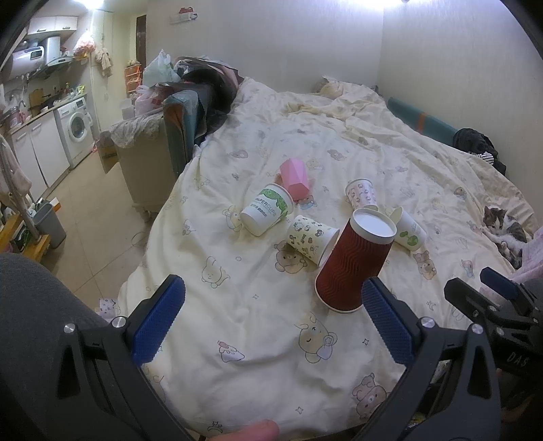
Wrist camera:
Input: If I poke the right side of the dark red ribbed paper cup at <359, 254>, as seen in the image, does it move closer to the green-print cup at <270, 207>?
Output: Yes.
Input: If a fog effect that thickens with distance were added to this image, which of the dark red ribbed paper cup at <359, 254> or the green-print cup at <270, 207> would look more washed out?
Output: The green-print cup.
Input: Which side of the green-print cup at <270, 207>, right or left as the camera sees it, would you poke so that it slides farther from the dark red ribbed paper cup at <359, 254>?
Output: Right.
